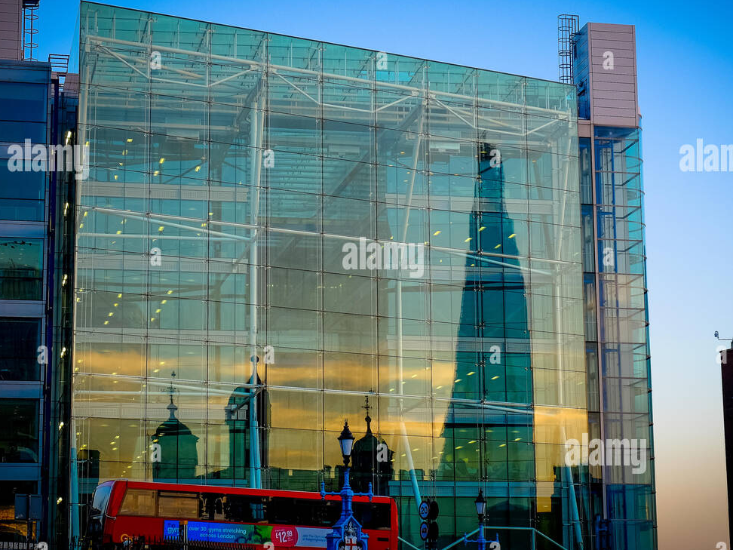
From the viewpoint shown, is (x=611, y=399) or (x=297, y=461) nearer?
(x=297, y=461)

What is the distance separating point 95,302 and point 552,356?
68.0 feet

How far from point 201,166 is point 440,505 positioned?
17234 mm

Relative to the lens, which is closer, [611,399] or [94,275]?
[94,275]

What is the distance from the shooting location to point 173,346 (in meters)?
47.0

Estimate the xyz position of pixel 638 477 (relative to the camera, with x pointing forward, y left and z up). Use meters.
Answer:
(55.41, -12.72, -9.49)

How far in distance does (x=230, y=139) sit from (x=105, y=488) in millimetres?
16602

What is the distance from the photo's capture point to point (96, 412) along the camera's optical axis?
45.3 meters

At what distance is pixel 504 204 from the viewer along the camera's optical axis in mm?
54815

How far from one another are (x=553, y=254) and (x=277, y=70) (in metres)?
15.4

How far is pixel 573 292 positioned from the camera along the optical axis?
5555cm

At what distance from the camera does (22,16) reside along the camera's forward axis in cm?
5818

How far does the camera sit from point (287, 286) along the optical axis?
1942 inches

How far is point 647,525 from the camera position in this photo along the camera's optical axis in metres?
55.0

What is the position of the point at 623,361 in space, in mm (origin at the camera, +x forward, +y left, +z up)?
(57277, -12396, -4186)

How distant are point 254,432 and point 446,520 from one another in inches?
363

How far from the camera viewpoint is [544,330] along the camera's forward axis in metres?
54.1

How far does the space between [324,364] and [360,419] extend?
291 cm

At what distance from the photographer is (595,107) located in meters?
58.5

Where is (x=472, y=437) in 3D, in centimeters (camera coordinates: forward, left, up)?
(5131, -458, -701)
